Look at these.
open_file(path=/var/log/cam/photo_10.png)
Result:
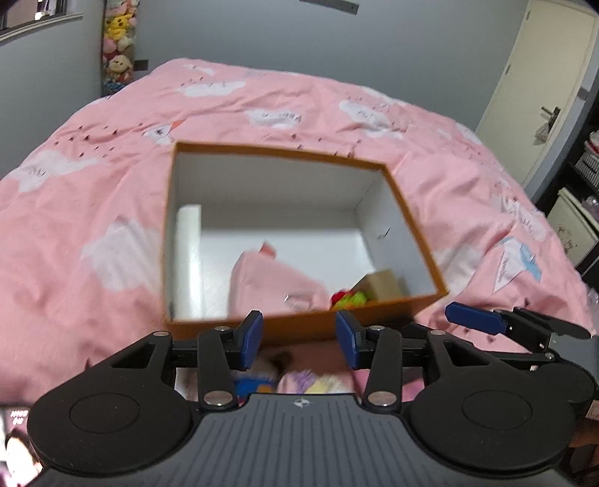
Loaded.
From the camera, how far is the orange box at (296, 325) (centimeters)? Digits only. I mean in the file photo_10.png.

24.8

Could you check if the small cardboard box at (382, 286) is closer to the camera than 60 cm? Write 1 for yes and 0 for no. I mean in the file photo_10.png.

1

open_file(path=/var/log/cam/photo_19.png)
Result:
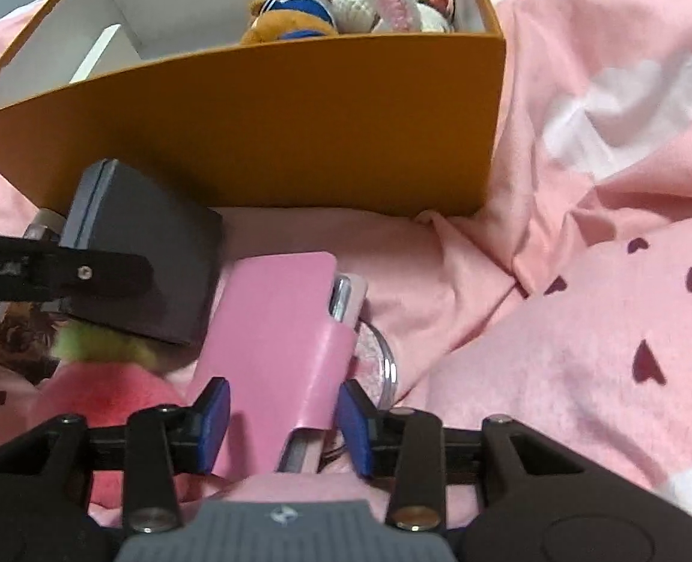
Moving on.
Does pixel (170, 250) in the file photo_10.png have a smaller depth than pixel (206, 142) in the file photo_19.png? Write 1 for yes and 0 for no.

0

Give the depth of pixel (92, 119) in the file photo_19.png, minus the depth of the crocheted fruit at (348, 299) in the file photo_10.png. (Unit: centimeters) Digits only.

-15.4

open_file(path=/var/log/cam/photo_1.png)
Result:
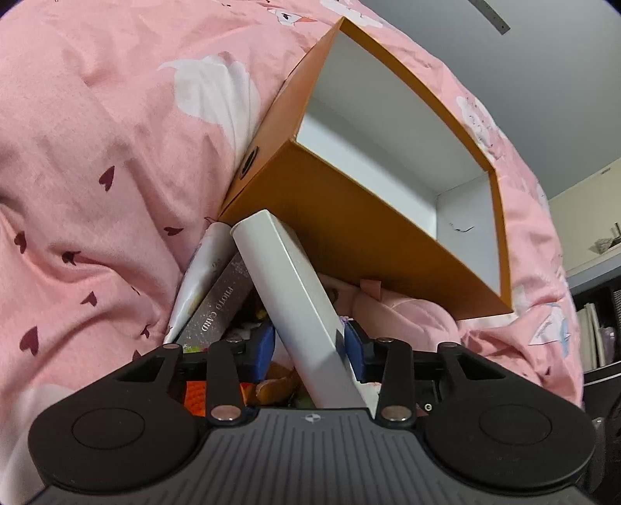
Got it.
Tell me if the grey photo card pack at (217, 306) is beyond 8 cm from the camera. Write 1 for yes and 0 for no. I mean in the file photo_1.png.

1

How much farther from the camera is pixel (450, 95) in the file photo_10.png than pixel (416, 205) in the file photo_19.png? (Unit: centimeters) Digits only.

169.3

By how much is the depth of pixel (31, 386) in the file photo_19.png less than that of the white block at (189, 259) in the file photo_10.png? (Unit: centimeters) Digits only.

7.9

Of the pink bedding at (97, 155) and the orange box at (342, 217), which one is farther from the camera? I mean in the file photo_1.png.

orange box

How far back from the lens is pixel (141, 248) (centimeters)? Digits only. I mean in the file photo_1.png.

15.9

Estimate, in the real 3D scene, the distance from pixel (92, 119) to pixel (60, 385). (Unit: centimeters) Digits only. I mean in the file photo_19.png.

12.7

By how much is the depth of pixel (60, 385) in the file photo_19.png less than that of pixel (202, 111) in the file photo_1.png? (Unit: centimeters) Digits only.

3.2

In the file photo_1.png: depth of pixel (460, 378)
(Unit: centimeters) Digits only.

7.0

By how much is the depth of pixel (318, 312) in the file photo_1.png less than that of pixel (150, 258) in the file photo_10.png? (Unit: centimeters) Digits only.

14.9

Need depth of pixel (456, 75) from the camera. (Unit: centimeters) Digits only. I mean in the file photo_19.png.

15.1

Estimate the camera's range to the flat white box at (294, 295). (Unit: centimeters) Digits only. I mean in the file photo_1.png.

14.2

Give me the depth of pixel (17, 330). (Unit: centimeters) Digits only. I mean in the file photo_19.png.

21.7

